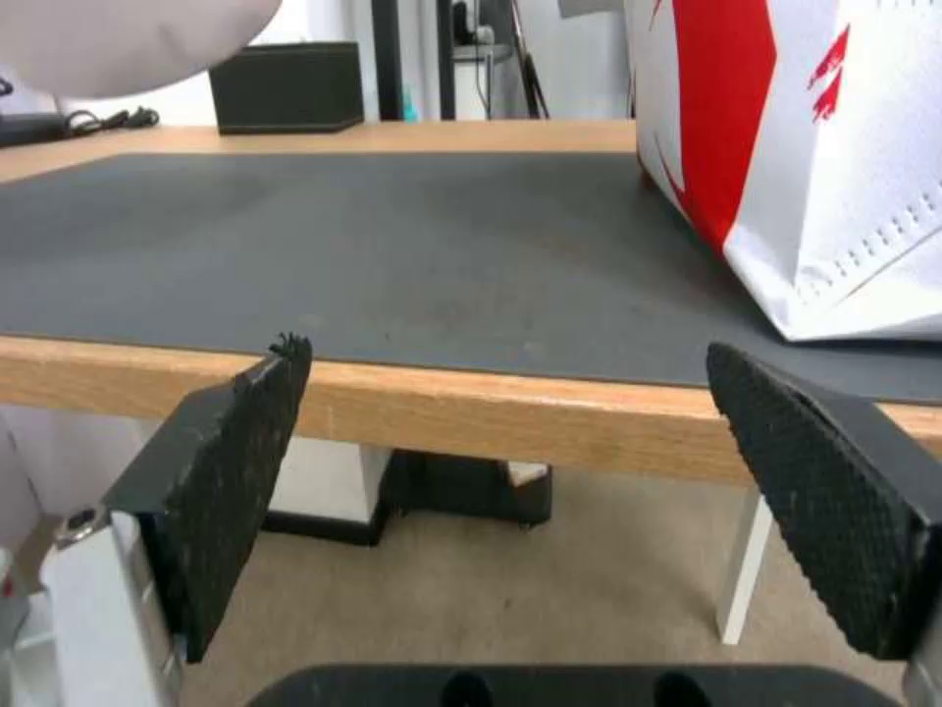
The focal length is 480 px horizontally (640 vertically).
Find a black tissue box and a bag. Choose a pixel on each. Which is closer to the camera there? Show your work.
Black tissue box: pixel (273, 86), depth ≈ 72.6 cm
Bag: pixel (790, 114), depth ≈ 18.7 cm
Compare the depths: 18.7 < 72.6
Closer to the camera: bag
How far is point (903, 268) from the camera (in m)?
0.192
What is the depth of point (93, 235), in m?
0.379
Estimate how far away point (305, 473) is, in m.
1.176
